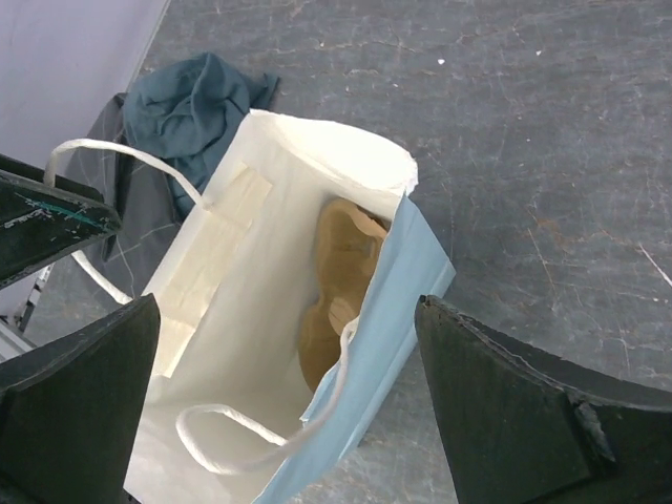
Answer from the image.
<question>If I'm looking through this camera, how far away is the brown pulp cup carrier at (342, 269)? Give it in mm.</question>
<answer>~415 millimetres</answer>
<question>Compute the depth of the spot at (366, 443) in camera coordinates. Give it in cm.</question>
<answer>~46.6 centimetres</answer>
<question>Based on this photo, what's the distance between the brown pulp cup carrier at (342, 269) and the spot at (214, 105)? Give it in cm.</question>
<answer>~28.5 centimetres</answer>
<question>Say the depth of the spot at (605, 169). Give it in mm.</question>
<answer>~450 millimetres</answer>
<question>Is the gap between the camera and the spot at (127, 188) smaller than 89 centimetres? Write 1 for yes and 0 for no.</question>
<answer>1</answer>
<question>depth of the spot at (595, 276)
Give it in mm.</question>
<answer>~434 millimetres</answer>
